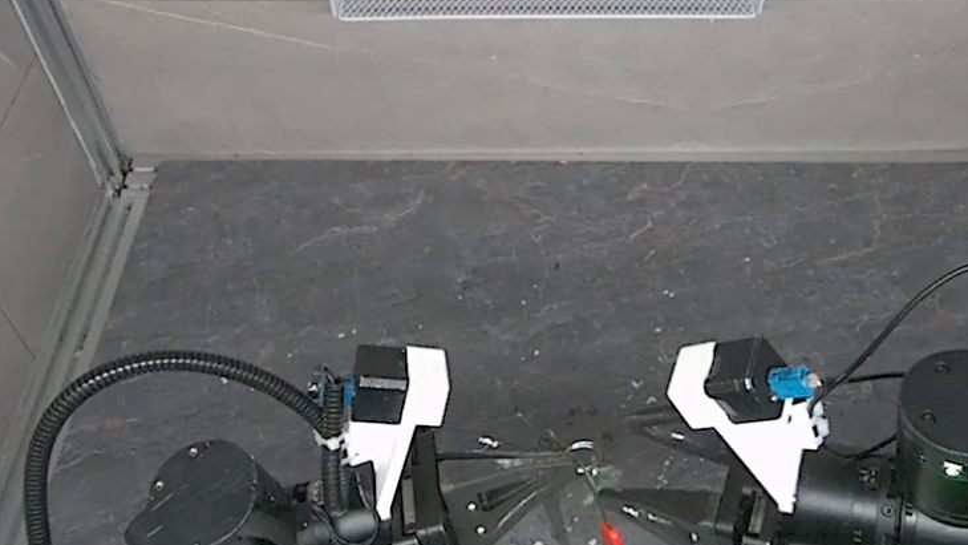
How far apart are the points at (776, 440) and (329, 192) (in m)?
0.816
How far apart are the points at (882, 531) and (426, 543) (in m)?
0.228
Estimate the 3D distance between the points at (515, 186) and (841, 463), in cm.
76.1
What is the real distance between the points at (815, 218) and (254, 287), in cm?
67.1
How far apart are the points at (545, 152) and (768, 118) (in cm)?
28.6
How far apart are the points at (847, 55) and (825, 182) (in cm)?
16.0
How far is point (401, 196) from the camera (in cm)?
119.7
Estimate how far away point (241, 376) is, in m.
0.457
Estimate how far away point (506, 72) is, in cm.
116.8
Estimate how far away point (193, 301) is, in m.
1.091
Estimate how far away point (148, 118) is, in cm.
122.1
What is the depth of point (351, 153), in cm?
125.5
